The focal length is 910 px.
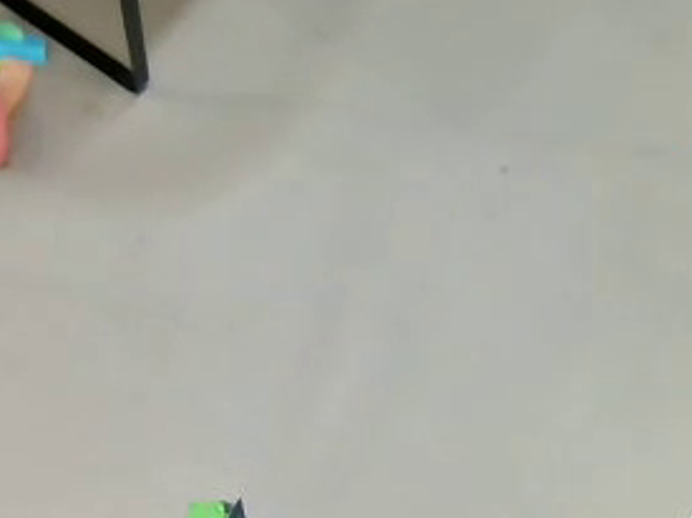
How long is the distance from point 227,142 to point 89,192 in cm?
8.3

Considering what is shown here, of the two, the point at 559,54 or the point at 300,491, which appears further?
the point at 559,54

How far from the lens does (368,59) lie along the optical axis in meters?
0.537

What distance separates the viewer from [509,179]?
20.62 inches

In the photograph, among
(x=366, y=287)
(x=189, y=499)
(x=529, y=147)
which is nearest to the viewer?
(x=189, y=499)

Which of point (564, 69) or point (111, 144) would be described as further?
point (564, 69)

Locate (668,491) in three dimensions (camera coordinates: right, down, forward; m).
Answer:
(0.178, 0.132, 0.479)

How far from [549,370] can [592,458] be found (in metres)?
0.054

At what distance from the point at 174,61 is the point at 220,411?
204mm

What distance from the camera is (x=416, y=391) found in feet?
1.577

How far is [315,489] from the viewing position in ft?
1.508

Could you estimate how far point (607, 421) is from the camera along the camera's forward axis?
488 mm

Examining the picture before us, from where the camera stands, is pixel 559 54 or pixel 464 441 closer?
pixel 464 441

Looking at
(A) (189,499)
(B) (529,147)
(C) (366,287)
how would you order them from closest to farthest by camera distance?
(A) (189,499), (C) (366,287), (B) (529,147)

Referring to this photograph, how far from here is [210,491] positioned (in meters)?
0.453

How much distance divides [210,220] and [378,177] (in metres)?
0.098

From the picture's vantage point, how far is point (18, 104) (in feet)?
1.649

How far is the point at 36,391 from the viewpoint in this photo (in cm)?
45.7

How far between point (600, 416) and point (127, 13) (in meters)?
0.329

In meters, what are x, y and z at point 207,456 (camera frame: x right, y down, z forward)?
(-0.072, 0.101, 0.458)

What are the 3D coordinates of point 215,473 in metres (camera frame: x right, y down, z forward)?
(-0.068, 0.109, 0.456)

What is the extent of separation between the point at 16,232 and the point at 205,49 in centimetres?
15.3

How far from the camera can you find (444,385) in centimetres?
48.4
